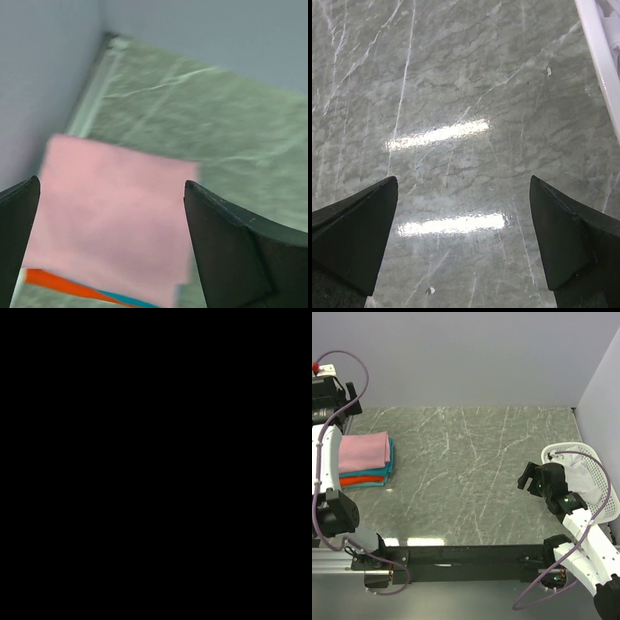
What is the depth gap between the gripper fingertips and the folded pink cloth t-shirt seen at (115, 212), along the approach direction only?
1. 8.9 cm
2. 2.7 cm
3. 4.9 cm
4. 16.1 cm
1
